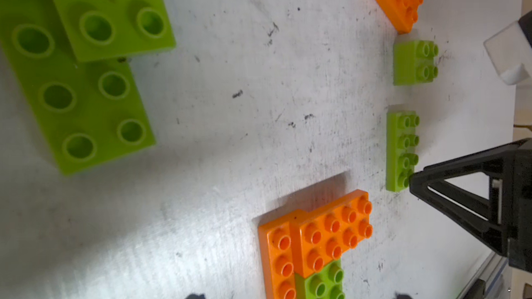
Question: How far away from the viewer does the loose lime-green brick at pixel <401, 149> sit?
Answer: about 23.1 centimetres

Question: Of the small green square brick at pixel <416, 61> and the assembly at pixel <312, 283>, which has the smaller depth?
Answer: the assembly

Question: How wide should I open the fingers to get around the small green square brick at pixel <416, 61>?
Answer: about 3.7 centimetres

